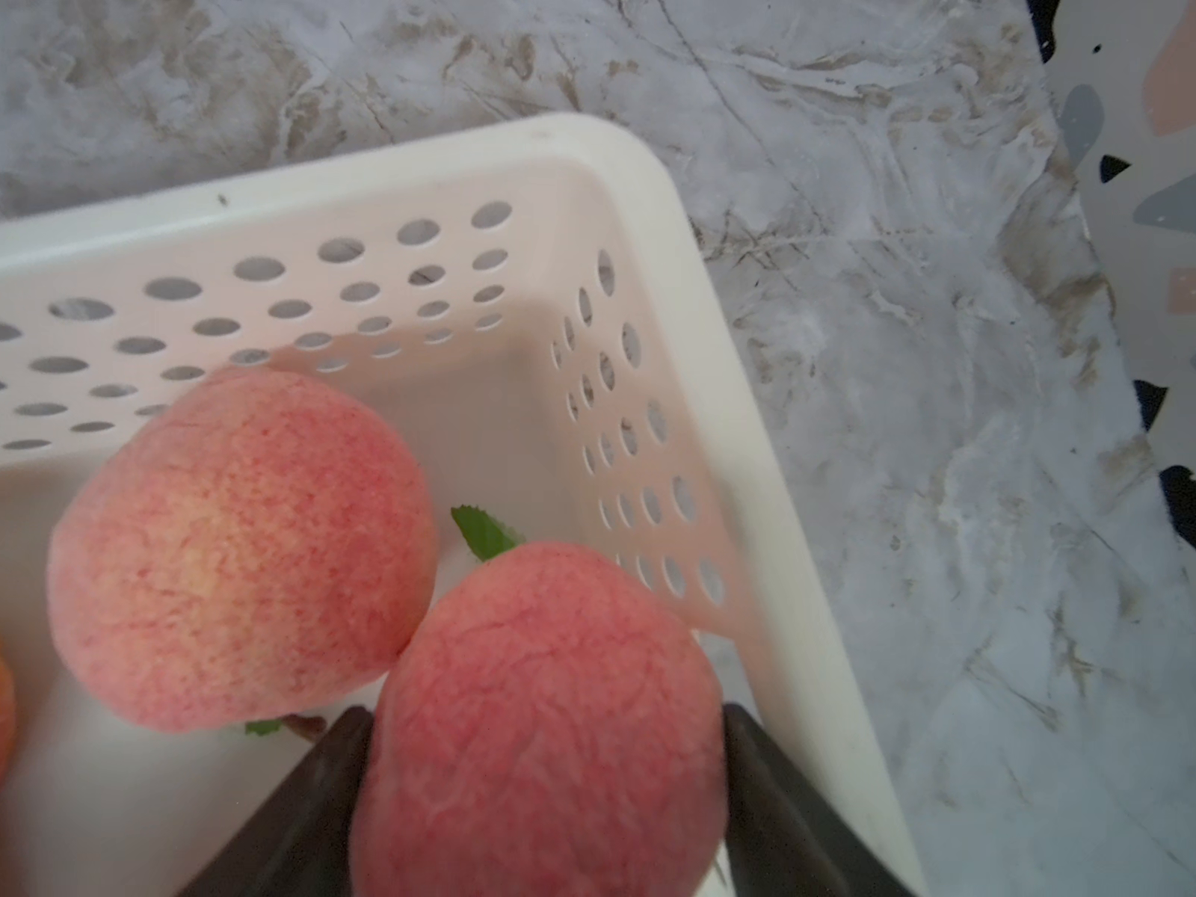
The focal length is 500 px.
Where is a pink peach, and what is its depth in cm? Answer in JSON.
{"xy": [537, 660], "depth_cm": 7.5}
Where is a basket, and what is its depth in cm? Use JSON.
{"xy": [382, 178], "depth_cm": 8.8}
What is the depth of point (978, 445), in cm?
18.9
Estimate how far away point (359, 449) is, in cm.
10.1
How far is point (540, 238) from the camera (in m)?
0.118
